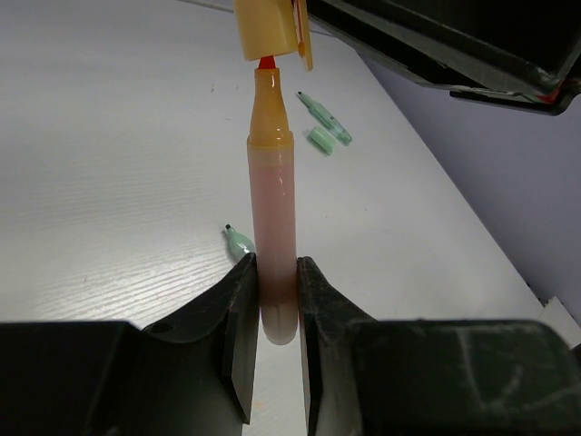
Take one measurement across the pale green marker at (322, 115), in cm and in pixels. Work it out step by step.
Real span ≈ 11.7 cm
Endpoints: (298, 91), (349, 142)
Apparent span = √((349 − 298)² + (142 − 91)²) = 72 px
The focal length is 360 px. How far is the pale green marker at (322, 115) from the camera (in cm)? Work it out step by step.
Distance from the camera = focal length × real span ÷ apparent span = 360 × 11.7 ÷ 72 = 58.5 cm
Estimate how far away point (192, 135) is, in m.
0.41
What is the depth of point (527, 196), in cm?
67.9
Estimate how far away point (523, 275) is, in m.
0.71
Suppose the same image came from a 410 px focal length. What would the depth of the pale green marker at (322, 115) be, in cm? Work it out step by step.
Distance from the camera = focal length × real span ÷ apparent span = 410 × 11.7 ÷ 72 = 66.6 cm
